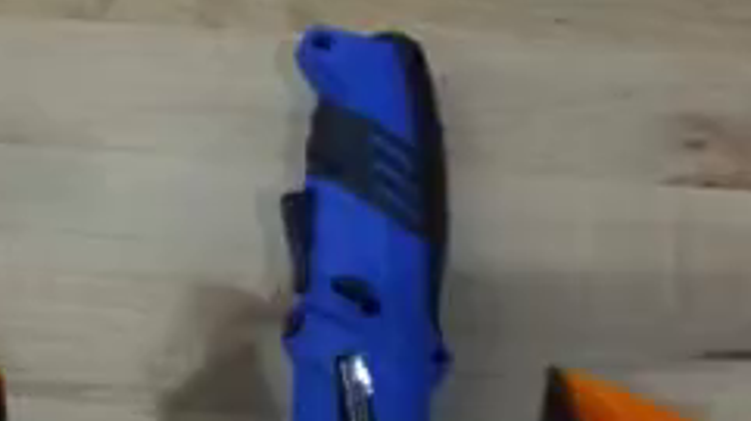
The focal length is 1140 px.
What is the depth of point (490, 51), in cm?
41.1
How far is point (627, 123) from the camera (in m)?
0.41
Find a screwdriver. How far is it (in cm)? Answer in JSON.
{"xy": [366, 357], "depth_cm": 36.7}
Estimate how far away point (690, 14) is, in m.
0.41
